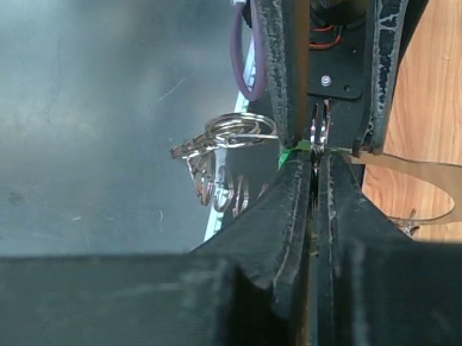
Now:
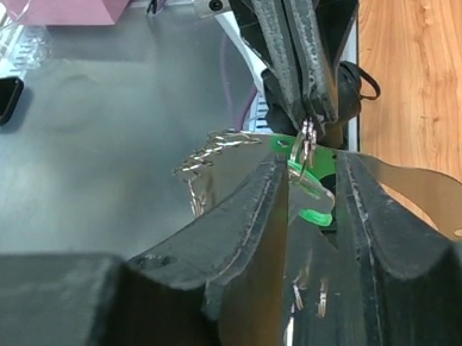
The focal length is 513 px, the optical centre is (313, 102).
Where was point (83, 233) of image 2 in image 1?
[83, 62]
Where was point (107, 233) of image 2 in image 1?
[108, 66]
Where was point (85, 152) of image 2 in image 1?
out of view
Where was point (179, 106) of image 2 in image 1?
out of view
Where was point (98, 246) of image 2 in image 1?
[97, 78]
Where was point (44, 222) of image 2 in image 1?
[42, 45]
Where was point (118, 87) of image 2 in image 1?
out of view
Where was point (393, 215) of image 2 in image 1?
on the gripper
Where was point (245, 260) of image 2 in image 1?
on the gripper
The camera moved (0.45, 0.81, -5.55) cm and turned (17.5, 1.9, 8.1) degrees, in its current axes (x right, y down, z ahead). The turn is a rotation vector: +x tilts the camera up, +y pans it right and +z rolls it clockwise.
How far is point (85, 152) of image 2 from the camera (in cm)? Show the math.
Same point in image 1: out of view, so can't triangulate
Depth ≈ 62.3 cm
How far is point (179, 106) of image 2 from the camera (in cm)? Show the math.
Same point in image 1: out of view, so can't triangulate
Depth ≈ 64.5 cm
